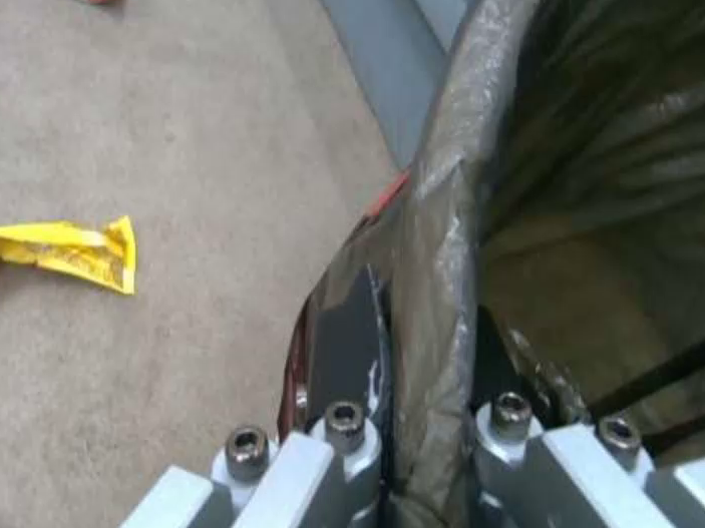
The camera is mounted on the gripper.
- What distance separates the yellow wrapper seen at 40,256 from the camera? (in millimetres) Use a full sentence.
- In this image, the depth of the yellow wrapper seen at 40,256 is roughly 450 mm.
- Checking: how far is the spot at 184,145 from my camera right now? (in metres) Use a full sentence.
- The distance between the lens and the spot at 184,145 is 0.64 m.
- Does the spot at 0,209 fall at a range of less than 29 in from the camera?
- Yes.
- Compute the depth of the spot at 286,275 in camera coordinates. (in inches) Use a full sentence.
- The range from the camera to the spot at 286,275 is 23 in.
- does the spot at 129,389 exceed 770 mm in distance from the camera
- No.
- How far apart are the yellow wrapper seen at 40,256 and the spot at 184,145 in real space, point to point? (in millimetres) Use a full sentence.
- The estimated distance from the spot at 184,145 to the yellow wrapper seen at 40,256 is 229 mm.
